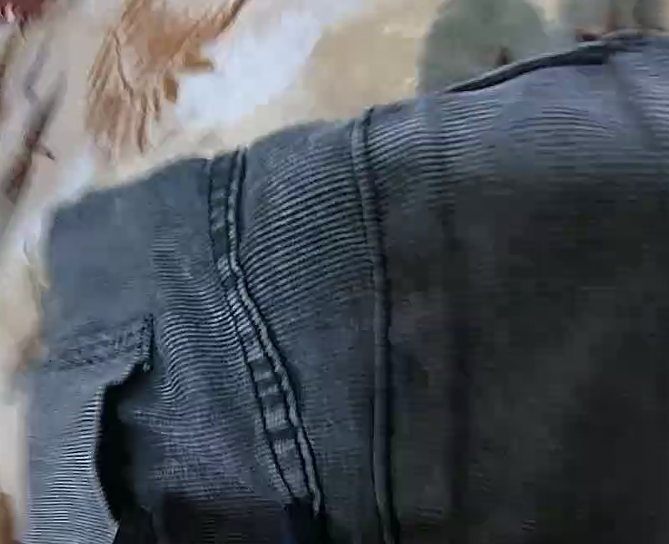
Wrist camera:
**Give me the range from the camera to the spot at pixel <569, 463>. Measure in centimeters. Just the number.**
8.2

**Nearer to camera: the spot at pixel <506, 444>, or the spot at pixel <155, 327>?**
spot at pixel <506, 444>

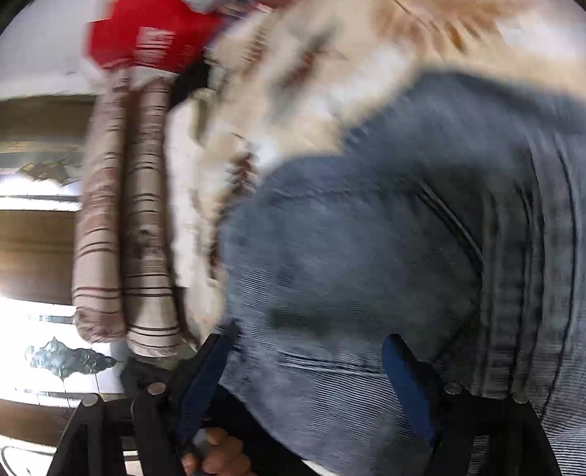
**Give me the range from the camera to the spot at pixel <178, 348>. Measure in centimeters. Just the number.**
44.3

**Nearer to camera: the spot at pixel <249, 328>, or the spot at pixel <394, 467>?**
spot at pixel <394, 467>

